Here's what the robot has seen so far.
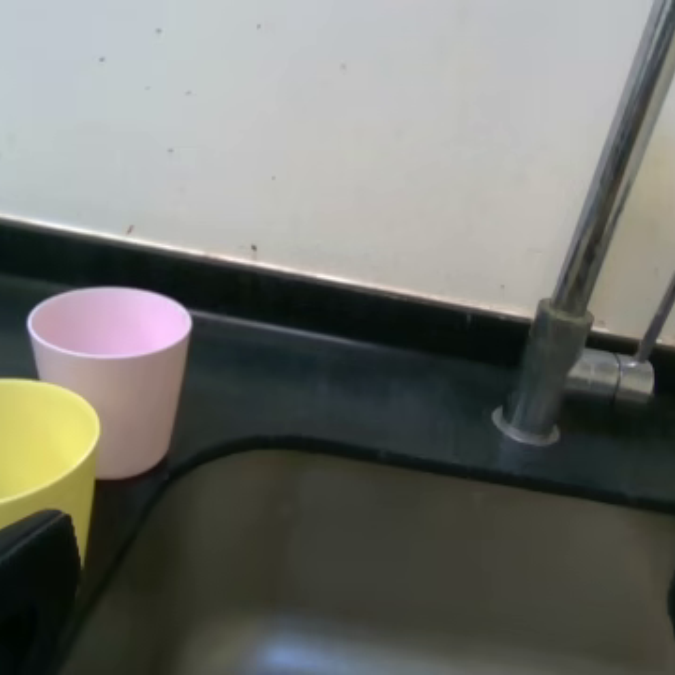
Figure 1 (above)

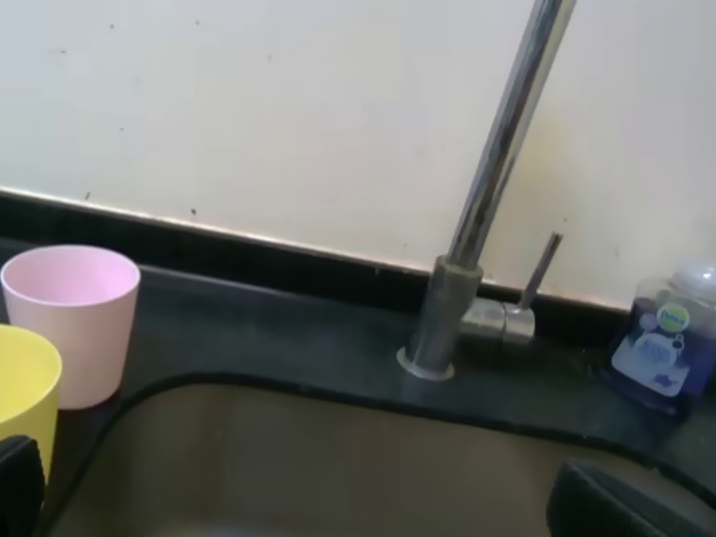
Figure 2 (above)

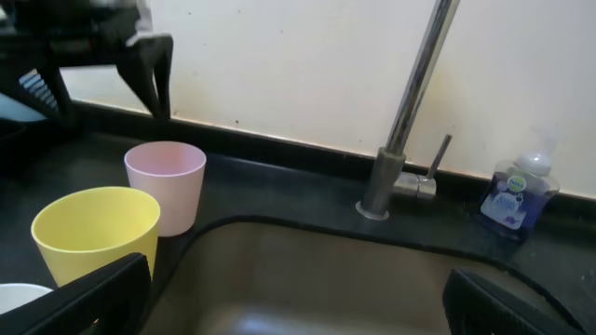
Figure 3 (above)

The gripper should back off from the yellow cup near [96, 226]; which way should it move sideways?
Right.

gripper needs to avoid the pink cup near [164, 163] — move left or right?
Right.

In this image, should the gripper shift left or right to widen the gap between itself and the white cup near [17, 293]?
Right.

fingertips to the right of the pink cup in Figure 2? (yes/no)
Yes.

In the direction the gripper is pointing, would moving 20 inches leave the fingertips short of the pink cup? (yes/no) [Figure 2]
No.

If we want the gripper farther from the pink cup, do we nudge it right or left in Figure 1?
Right.

